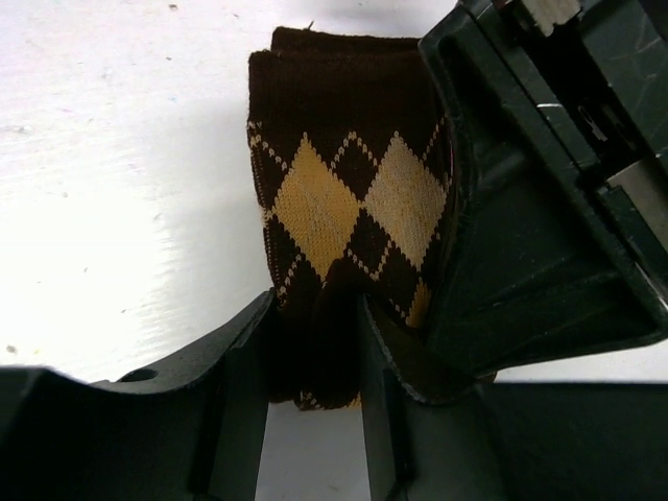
The spot at 36,163 is at a depth of 14.6 centimeters.
Along the camera's viewing axis, the spot at 152,451 is 5.5 centimeters out.
Comparing the spot at 371,364 and the spot at 151,338, the more distant object is the spot at 151,338.
The range from the camera to the spot at 497,161 is 10.0 centimeters.
Of the pair the spot at 499,147 and the spot at 304,44, the one farther out is the spot at 304,44.
